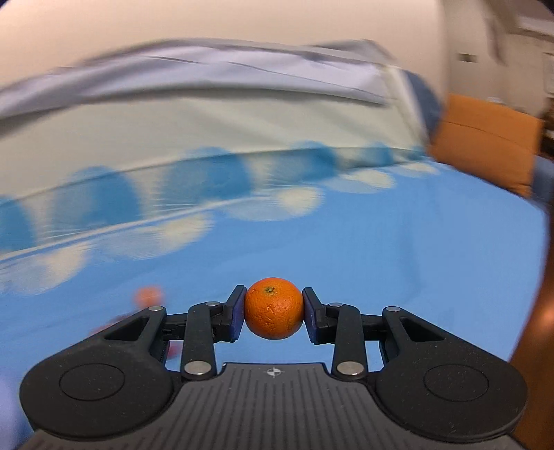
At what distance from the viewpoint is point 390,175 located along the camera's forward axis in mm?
806

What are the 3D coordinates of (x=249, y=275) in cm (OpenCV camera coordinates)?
(-4.3, 7.1, 41.6)

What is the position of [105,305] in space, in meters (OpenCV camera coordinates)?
(-0.283, 0.122, 0.351)

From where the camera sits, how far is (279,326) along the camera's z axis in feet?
0.383

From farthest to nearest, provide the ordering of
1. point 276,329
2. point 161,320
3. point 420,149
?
point 420,149 > point 276,329 > point 161,320

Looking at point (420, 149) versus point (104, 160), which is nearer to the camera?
point (104, 160)

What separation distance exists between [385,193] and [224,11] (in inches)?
30.30

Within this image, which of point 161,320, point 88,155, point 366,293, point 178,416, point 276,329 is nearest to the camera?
point 178,416

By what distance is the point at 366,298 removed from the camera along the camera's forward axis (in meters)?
0.349

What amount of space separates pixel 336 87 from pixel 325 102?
69 millimetres

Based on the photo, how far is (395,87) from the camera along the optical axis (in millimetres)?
855

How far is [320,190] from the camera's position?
2.348 ft

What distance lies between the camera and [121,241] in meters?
0.519

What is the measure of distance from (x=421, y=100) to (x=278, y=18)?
2.422ft

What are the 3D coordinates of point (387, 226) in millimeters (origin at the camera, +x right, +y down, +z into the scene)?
(243, -12, 525)

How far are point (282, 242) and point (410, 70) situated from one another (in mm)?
1225

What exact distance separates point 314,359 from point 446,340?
23.8cm

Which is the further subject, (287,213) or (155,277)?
(287,213)

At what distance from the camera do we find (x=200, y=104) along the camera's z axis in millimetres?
575

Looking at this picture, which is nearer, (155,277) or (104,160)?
(155,277)

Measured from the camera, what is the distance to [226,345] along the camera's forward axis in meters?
0.293

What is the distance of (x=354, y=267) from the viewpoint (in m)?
0.414

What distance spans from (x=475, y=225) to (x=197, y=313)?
2.167 ft
